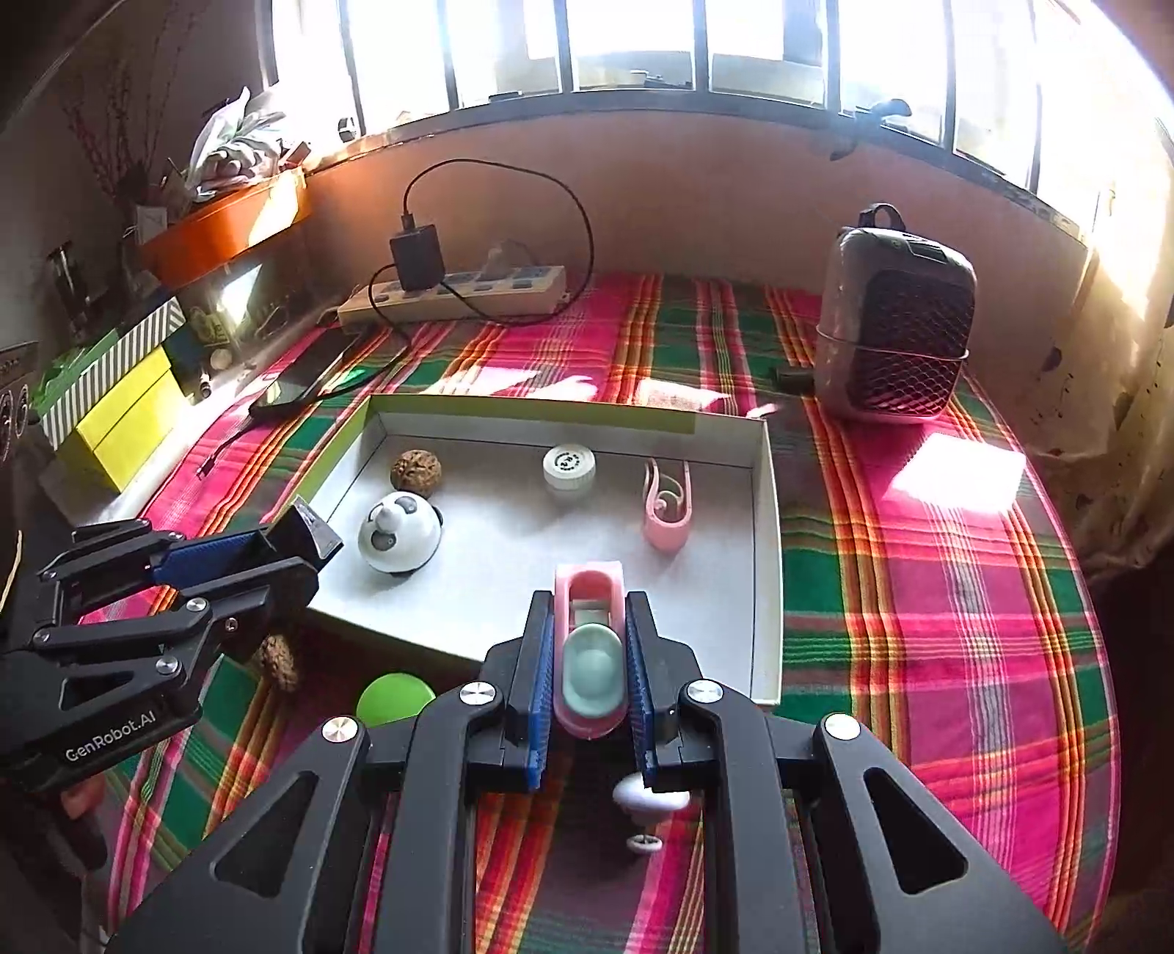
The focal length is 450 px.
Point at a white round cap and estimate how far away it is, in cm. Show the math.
Position in the image: (569, 465)
Edge pixels: (543, 467), (595, 467)
Span in the image = 595 − 543 = 52 px
True span ≈ 2.6 cm
Distance from the camera = focal length × true span / span in the image = 450 × 2.6 / 52 = 22.5 cm
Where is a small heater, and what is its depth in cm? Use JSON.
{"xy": [899, 296], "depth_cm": 19.9}
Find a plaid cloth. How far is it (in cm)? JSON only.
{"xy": [947, 627], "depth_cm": 16.4}
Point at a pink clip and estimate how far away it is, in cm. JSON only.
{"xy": [666, 501], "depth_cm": 21.8}
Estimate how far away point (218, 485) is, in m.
0.278
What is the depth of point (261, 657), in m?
0.155
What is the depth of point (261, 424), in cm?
32.5
